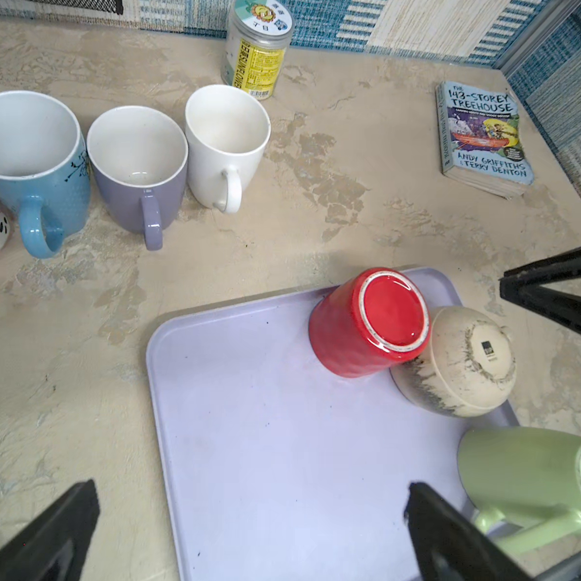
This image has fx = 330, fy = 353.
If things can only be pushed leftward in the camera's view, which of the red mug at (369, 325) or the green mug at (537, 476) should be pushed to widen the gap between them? The red mug
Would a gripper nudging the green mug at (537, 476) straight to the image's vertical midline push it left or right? Left
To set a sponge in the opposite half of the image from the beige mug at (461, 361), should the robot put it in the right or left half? Left
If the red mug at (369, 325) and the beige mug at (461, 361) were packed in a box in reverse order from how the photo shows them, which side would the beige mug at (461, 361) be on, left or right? Left
